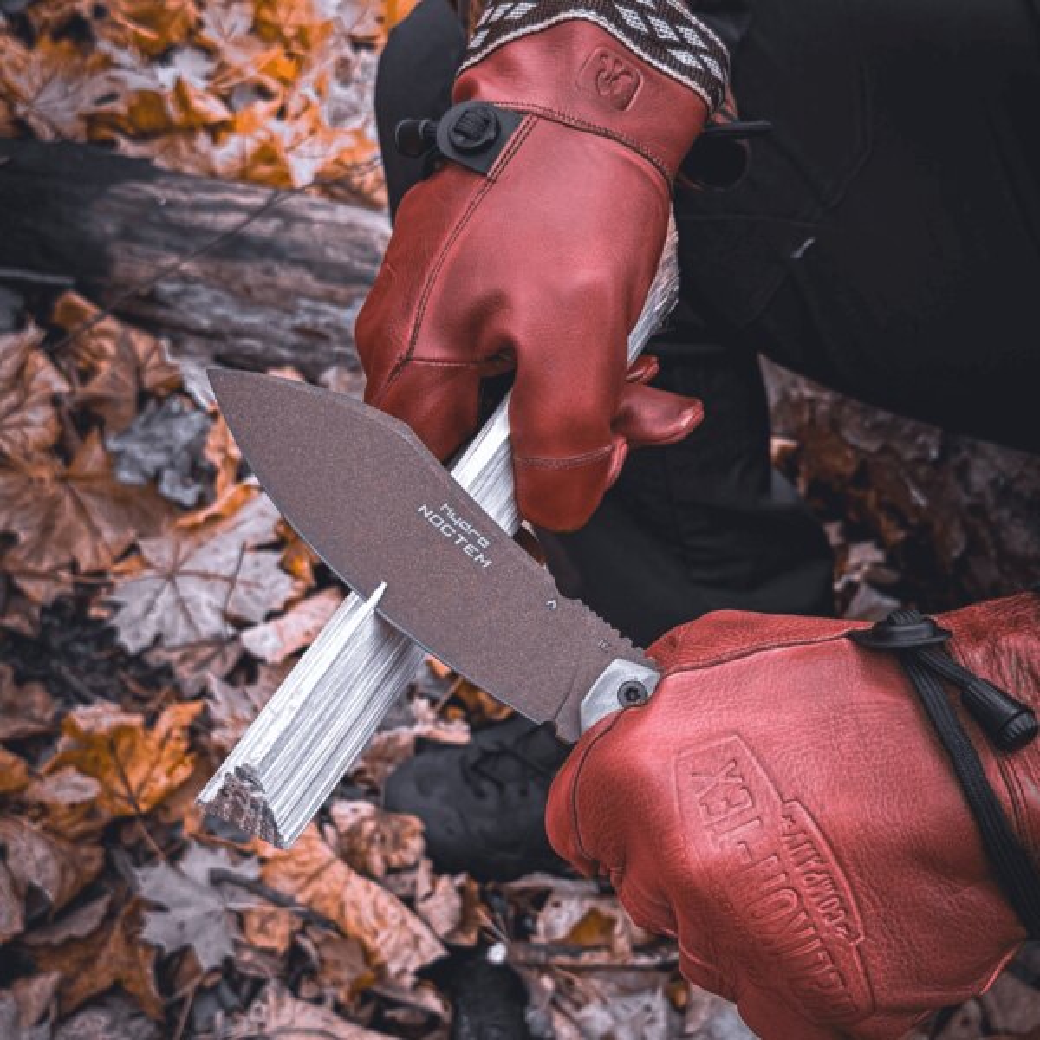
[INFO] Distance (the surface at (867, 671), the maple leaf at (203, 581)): 15.6 inches
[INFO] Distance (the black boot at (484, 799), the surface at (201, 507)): 8.7 inches
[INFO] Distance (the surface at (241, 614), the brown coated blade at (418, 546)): 11.1 inches
